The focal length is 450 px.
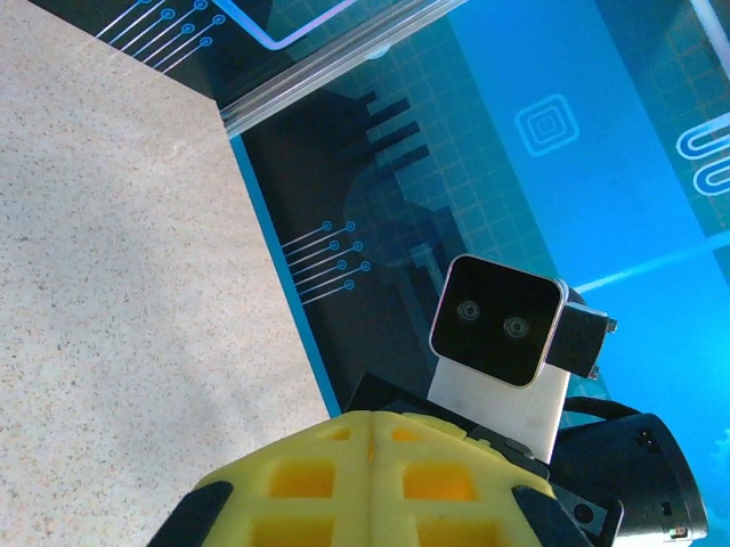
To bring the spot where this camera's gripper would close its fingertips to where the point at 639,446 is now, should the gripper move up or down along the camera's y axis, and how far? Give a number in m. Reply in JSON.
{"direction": "down", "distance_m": 0.046}

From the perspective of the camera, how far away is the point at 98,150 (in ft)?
1.581

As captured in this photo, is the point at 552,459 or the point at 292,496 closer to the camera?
the point at 292,496

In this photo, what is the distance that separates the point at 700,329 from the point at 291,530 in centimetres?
71.5

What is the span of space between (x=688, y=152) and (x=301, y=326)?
0.632 meters

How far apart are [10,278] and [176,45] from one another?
422 mm

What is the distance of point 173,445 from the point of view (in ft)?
1.396

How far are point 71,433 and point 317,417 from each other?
0.384 meters

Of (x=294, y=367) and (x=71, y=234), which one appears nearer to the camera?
(x=71, y=234)

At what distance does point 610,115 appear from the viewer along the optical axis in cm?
62.9

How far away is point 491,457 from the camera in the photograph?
0.231 ft

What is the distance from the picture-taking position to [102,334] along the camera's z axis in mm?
401

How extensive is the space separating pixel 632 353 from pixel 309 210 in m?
0.555

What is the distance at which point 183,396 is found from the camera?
0.460 metres

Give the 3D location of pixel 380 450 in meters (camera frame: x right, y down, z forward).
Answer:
(0.003, 0.029, 0.072)

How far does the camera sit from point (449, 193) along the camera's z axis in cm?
71.0

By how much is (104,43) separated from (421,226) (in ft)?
1.654

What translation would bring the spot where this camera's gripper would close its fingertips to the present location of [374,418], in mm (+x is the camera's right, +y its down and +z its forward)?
(1, -6, -8)

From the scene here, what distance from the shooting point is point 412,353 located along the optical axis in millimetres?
734

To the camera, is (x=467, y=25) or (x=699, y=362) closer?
(x=699, y=362)

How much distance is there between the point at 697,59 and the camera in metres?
0.592

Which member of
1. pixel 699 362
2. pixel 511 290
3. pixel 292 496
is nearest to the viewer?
pixel 292 496

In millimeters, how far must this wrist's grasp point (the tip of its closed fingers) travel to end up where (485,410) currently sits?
94

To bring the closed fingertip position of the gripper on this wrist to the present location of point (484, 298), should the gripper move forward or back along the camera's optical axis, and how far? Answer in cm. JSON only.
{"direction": "forward", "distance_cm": 7.5}

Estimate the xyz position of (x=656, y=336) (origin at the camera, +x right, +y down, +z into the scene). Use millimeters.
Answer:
(408, 89, 616)

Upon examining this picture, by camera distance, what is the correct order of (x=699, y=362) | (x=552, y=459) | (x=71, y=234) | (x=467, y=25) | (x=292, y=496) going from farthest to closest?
1. (x=467, y=25)
2. (x=699, y=362)
3. (x=71, y=234)
4. (x=552, y=459)
5. (x=292, y=496)

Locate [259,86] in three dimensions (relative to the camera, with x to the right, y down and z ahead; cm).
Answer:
(-18.5, -32.8, 77.6)
